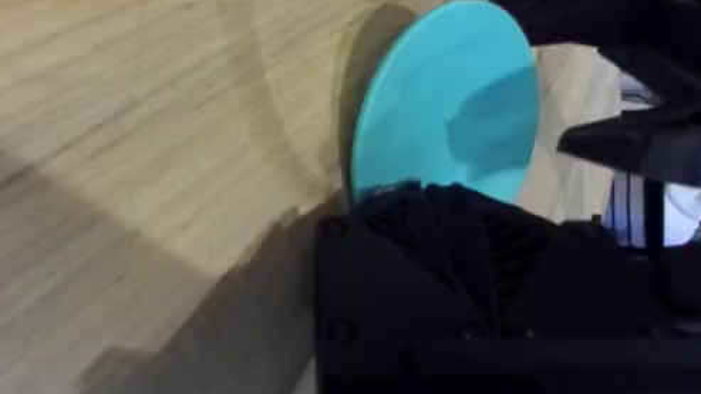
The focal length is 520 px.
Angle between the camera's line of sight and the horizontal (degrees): 31
